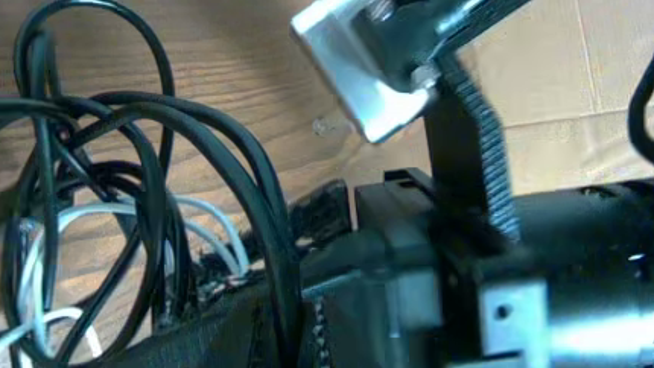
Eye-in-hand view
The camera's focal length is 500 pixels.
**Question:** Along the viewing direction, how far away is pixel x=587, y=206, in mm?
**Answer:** About 143 millimetres.

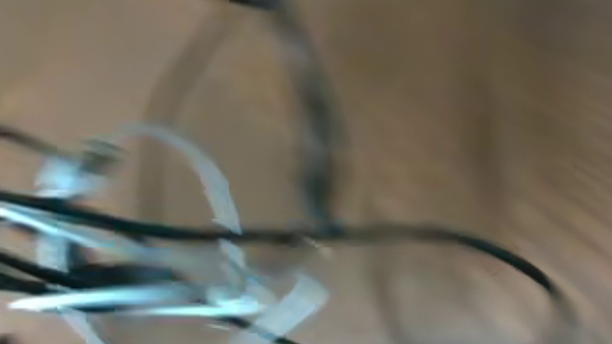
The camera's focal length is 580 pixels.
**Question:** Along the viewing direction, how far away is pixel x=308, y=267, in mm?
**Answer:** About 374 millimetres.

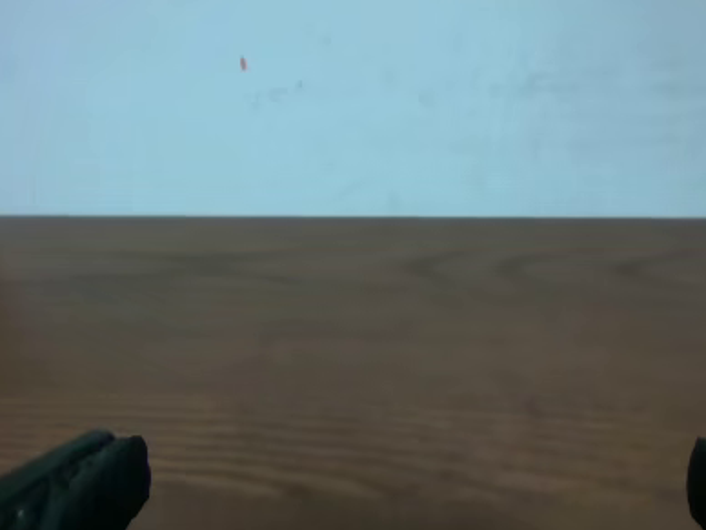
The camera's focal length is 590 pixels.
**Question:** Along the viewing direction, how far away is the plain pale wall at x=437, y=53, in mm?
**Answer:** About 553 millimetres.

